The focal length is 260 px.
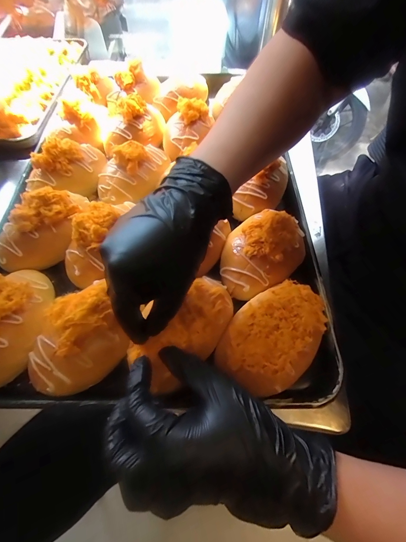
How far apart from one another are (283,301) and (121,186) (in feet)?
0.845

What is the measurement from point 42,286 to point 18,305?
0.125 ft

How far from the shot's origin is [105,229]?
27.9 centimetres

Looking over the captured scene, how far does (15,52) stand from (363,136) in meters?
2.364

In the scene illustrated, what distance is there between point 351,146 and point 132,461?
2.201 meters

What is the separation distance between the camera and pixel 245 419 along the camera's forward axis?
0.622 ft

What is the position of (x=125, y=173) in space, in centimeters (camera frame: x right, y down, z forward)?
(-10.6, -13.3, 34.8)

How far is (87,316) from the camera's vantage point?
9.38 inches

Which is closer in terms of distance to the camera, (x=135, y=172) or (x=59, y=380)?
(x=59, y=380)

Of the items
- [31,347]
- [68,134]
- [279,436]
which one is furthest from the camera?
[68,134]

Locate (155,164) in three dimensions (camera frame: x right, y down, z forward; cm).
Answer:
(-6.9, -15.6, 37.3)

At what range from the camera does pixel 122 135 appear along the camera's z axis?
40.4cm

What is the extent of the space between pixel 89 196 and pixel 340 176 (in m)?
0.416

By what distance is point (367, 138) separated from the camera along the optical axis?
6.937 feet

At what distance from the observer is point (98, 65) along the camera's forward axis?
2.030 feet

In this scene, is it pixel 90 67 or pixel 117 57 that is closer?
pixel 90 67

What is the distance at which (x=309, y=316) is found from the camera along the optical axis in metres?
0.255

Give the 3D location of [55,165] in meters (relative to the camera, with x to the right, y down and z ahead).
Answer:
(-0.201, -0.144, 0.346)

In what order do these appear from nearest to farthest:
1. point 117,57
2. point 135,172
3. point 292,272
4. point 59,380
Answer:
1. point 59,380
2. point 292,272
3. point 135,172
4. point 117,57

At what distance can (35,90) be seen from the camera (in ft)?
1.607

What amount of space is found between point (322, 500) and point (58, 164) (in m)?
0.432

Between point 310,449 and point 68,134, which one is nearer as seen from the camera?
point 310,449

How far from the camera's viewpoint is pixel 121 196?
0.353 m
